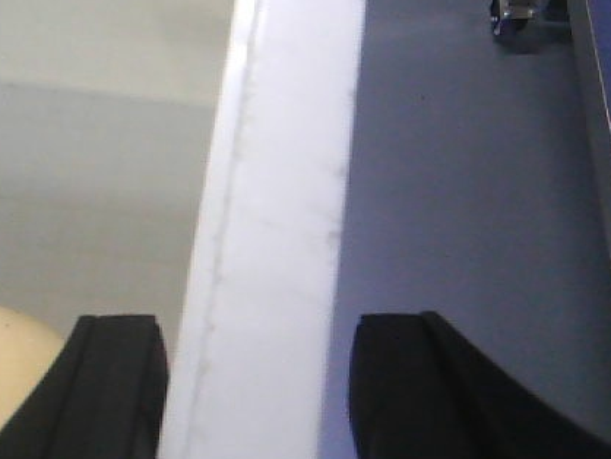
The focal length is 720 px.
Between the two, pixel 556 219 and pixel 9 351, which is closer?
pixel 9 351

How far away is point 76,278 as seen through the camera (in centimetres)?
31.7

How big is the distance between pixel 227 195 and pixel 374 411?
0.037 meters

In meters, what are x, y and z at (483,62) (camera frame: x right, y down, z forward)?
(0.298, -0.283, 1.224)

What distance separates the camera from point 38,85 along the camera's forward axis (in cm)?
31.8

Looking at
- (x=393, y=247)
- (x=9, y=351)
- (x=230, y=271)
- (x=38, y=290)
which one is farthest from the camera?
(x=393, y=247)

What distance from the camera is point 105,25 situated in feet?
0.904

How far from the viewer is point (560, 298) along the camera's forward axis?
1.086 meters

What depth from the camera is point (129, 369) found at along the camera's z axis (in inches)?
3.45

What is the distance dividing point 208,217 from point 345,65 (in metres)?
0.033

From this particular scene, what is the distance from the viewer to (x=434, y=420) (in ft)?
0.272

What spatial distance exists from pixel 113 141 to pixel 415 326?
0.259 m

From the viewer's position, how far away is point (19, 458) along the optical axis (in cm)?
7.2

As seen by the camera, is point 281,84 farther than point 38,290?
No

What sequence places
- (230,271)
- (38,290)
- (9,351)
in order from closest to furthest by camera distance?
(230,271) → (9,351) → (38,290)

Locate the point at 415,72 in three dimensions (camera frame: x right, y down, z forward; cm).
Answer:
(18.5, -26.4, 121.2)

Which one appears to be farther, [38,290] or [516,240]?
[516,240]

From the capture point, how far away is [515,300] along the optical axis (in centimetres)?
108.4

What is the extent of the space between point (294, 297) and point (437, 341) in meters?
0.020

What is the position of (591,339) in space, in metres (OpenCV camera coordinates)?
(0.403, 0.154, 1.075)

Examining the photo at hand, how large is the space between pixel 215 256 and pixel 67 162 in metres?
0.251

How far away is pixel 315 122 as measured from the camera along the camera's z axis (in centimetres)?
11.0
